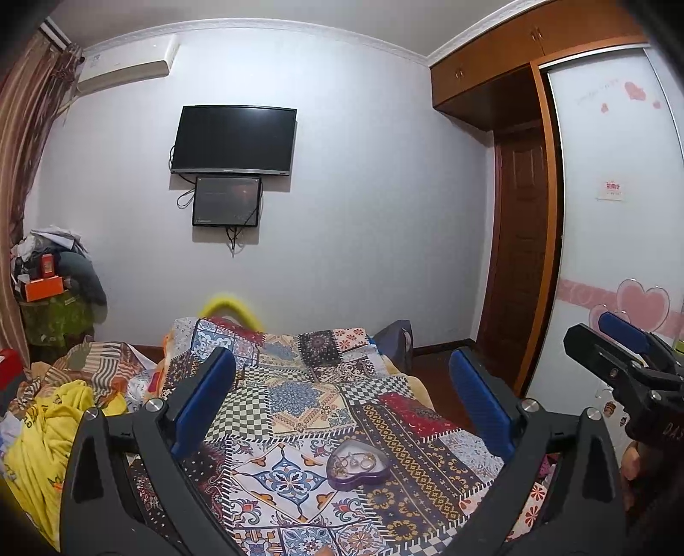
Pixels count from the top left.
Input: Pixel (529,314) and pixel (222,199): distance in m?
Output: The straight-line distance between pixel (529,314) and pixel (222,199) is 2.23 m.
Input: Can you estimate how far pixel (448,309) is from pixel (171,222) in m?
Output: As the crow flies, pixel (171,222) to pixel (448,309) is 2.17 m.
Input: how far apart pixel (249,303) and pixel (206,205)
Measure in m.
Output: Taking depth into account, pixel (249,303) and pixel (206,205) are 0.65 m apart.
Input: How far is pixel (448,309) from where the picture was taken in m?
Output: Seen from the camera, pixel (448,309) lies at a depth of 2.10 m.
